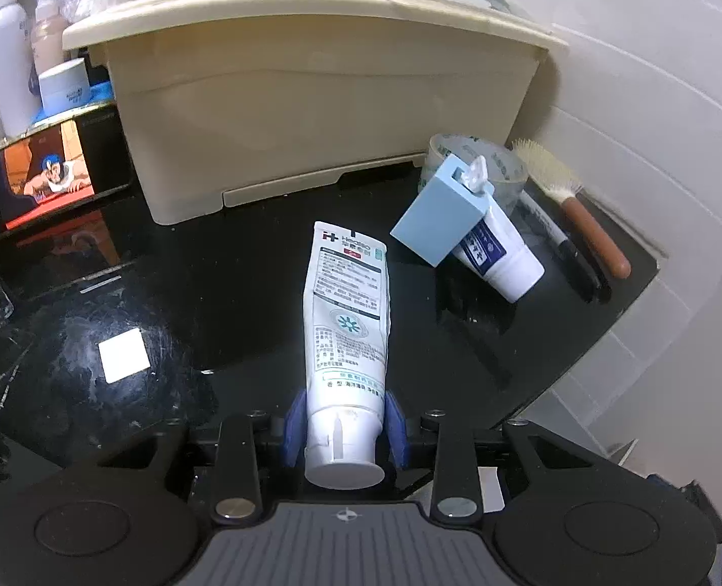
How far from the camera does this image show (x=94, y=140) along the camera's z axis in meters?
0.222

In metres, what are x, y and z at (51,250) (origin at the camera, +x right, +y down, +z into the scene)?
(-0.234, -0.036, 0.214)

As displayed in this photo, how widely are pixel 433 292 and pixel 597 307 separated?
13.6 centimetres

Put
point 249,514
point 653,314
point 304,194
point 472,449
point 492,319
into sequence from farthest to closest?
1. point 653,314
2. point 304,194
3. point 492,319
4. point 472,449
5. point 249,514

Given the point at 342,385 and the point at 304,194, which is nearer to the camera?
the point at 342,385

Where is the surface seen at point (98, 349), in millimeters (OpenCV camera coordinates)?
(-145, 30, 171)

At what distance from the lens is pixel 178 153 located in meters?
0.208

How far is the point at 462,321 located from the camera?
0.217 meters

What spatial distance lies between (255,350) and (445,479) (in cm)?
13.8

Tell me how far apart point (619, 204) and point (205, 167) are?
404 millimetres

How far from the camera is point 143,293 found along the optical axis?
201 millimetres

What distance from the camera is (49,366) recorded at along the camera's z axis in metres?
0.157

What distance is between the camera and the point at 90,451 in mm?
133

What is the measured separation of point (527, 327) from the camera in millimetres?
221

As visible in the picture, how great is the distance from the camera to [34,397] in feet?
0.467

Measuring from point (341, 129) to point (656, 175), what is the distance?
0.318m

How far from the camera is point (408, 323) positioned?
8.29 inches

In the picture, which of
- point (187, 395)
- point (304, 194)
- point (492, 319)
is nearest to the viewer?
point (187, 395)

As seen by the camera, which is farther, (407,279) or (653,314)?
(653,314)

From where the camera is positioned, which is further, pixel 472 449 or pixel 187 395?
pixel 187 395

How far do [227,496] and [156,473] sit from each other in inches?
0.72

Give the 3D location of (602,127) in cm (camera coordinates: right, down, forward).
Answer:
(26.3, -18.3, 32.0)

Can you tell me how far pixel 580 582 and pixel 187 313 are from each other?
0.208 metres
